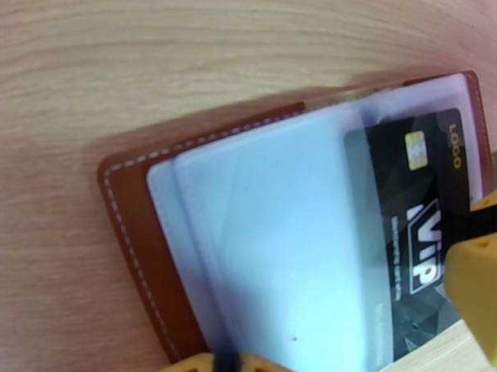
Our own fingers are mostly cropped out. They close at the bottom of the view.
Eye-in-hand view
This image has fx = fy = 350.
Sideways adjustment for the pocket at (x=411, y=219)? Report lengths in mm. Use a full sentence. With respect to the gripper tips, the lateral displacement of the pocket at (x=411, y=219) is 59 mm right.
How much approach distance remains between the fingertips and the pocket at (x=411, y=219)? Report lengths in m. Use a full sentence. Along where the gripper points, the separation between its tips and the pocket at (x=411, y=219) is 0.024 m.
